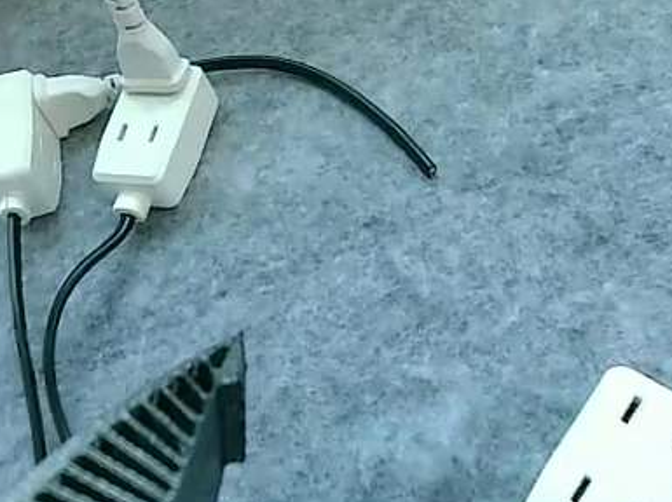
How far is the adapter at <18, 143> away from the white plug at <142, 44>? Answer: 5.6 centimetres
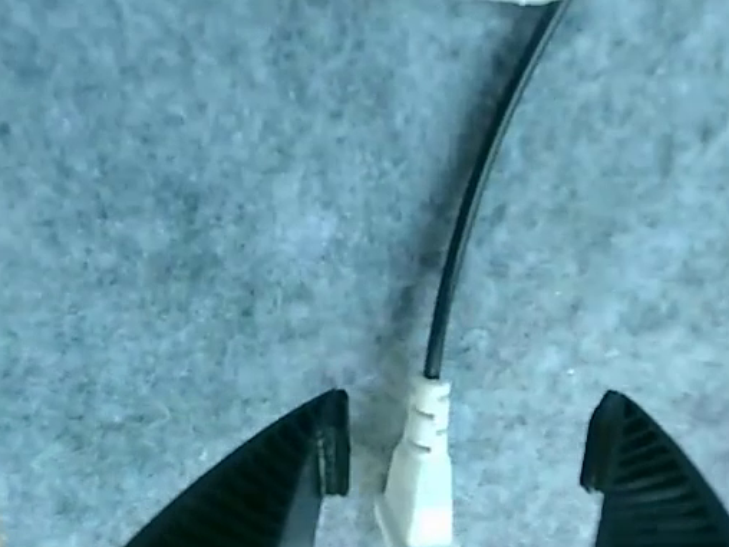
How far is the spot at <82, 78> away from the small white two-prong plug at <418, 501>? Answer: 10.3 centimetres
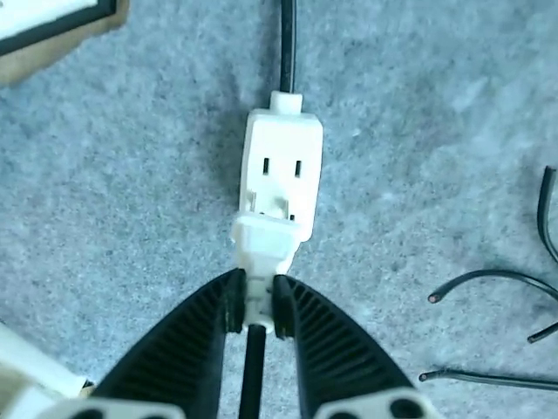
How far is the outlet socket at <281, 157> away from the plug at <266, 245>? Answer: 3.2 centimetres
